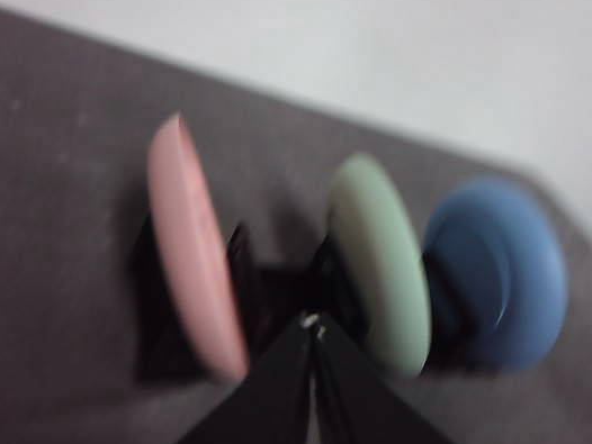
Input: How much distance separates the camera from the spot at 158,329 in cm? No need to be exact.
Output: 36
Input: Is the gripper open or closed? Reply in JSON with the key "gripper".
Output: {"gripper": "closed"}
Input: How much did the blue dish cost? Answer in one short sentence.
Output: I can't tell its price from the photo.
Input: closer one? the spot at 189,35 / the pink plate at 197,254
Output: pink plate at 197,254
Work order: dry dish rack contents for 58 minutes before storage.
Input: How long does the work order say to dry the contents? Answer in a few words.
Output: 58 minutes
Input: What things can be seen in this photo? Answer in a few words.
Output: Pink, green and blue dishes, black rack, gripper
